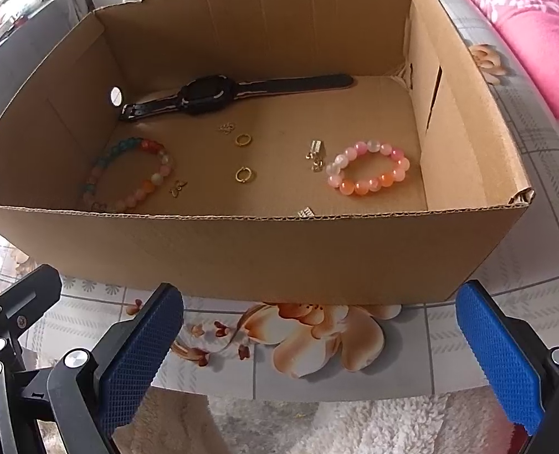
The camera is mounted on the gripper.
what is distance of pixel [285, 372] to the camera Answer: Looking through the camera, pixel [285, 372] is about 17.8 cm away.
what is distance of pixel [264, 372] to the camera Answer: Looking through the camera, pixel [264, 372] is about 18.1 cm away.
what is distance of pixel [533, 148] to the camera Answer: Looking through the camera, pixel [533, 148] is about 19.3 cm away.
what is distance of pixel [139, 98] to the camera Answer: Looking through the camera, pixel [139, 98] is about 32.8 cm away.
what is distance of pixel [485, 314] to the camera Answer: Looking through the camera, pixel [485, 314] is about 8.4 cm away.
